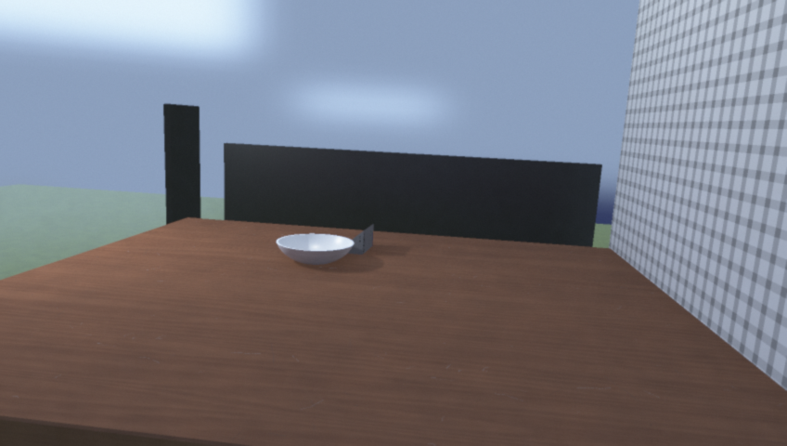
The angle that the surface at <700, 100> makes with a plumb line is 0 degrees.
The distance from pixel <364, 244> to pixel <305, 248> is 10.6cm.
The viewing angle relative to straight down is 80 degrees.
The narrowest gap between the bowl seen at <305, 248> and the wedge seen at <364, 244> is 1.7cm.
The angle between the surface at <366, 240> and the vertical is 0 degrees.
